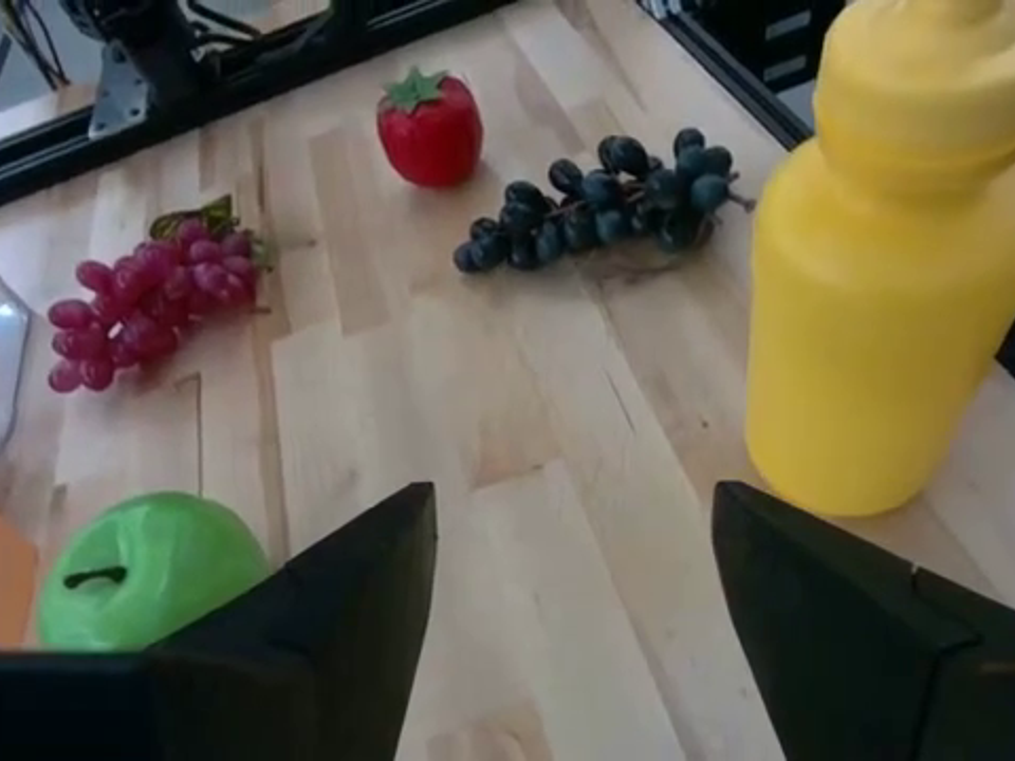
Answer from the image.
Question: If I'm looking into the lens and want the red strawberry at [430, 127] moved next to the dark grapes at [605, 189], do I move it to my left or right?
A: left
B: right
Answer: A

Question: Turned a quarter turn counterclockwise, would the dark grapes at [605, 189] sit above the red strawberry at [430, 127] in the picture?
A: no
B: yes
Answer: B

